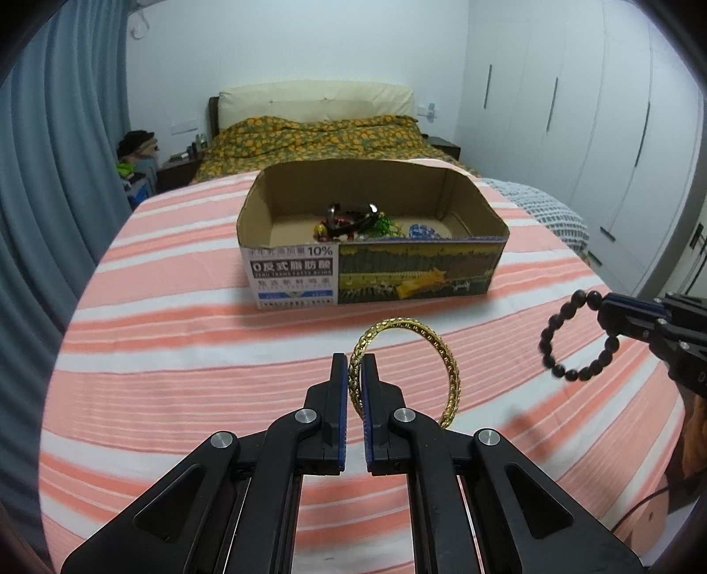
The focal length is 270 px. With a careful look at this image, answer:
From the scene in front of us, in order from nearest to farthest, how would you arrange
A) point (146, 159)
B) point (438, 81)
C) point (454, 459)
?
point (454, 459), point (146, 159), point (438, 81)

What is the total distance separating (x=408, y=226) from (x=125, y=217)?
187.0 cm

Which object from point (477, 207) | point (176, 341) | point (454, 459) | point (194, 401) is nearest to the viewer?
point (454, 459)

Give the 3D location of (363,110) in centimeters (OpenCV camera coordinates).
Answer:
(10.1, -153.3, 192.8)

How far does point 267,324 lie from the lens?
26.7cm

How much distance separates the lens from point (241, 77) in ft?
5.150

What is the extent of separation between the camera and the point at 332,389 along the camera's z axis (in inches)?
3.77

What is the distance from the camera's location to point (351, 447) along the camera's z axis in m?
0.185

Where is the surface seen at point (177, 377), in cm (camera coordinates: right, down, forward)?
(-16.4, 8.1, 21.1)

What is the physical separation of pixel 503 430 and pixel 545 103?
2.347 m

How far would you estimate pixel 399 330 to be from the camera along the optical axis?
0.271 meters

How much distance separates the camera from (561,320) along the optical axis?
0.484 feet

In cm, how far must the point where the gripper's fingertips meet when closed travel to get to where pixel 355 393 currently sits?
1.8

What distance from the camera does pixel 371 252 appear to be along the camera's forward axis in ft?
0.806

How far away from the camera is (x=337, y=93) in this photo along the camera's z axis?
5.890 ft

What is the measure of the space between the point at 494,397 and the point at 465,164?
9.332 ft

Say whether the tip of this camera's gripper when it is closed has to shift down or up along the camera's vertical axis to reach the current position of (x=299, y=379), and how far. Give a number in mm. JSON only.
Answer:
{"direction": "down", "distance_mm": 41}

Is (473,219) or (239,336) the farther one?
(473,219)

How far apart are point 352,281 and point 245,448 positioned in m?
0.212

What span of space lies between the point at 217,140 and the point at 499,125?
93.59 inches

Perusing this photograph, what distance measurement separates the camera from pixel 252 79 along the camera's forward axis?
160.9 centimetres

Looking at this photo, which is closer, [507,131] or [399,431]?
[399,431]

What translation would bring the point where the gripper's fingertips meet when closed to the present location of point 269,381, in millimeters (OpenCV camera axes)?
(-71, 43, 92)

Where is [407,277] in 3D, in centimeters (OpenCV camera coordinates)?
(5.8, -1.5, 27.5)

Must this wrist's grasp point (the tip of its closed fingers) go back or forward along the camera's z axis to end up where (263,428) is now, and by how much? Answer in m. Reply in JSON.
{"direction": "forward", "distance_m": 0.060}

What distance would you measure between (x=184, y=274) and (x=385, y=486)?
333 mm
